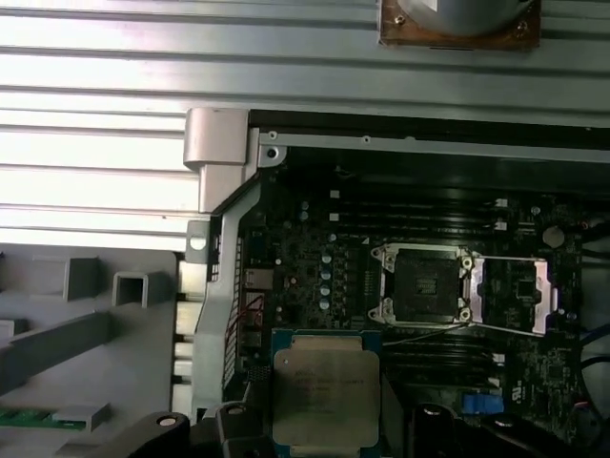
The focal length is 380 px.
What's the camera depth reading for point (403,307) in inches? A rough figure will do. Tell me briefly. Roughly 13 in from the viewpoint.
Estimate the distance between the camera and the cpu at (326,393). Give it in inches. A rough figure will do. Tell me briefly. The cpu at (326,393) sits about 6 in away.
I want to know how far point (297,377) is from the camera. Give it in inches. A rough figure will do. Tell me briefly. I'd estimate 6 in.
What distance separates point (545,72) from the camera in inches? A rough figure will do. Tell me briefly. About 15 in from the camera.
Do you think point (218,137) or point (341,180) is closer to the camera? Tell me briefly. Pretty sure it's point (218,137).
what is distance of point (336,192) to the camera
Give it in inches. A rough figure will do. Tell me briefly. About 13 in from the camera.
